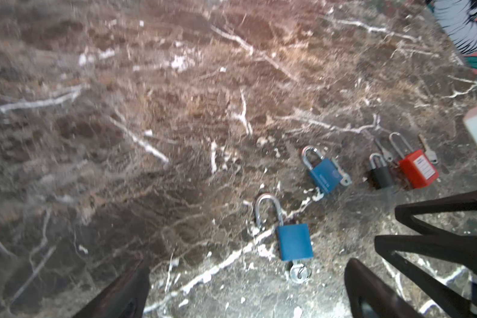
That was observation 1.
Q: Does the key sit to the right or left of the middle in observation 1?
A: right
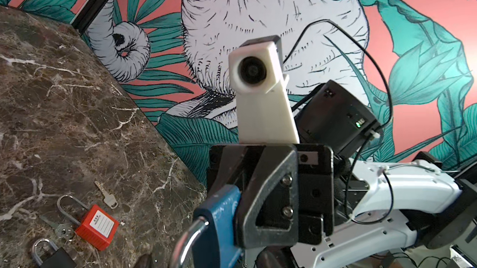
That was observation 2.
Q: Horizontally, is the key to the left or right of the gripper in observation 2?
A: left
